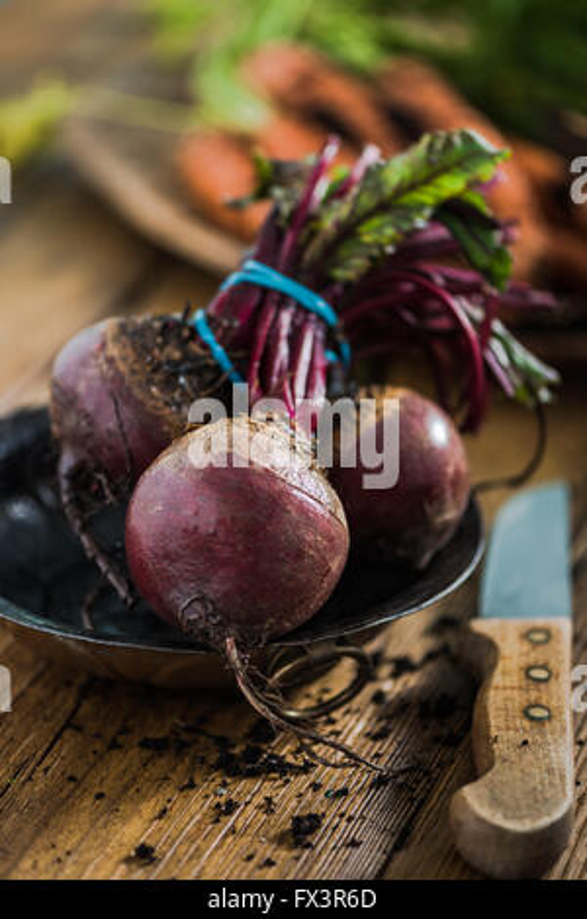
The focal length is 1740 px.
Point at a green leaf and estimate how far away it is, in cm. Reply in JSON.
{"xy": [400, 200], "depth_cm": 59.2}
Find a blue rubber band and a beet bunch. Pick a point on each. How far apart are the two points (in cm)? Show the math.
Blue rubber band: at (292, 292), depth ≈ 59.6 cm
Beet bunch: at (298, 354), depth ≈ 58.6 cm
Offset across the image ≈ 2.2 cm
Depth offset = 59.6 - 58.6 = 1.0 cm
Straight-line distance = sqrt(offset across the image^2 + depth offset^2) = sqrt(2.2^2 + 1.0^2) = 2.4 cm
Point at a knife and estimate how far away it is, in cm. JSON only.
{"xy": [521, 695], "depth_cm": 53.9}
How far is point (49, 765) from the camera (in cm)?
54.1
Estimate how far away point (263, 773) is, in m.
0.541
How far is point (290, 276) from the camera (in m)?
0.611
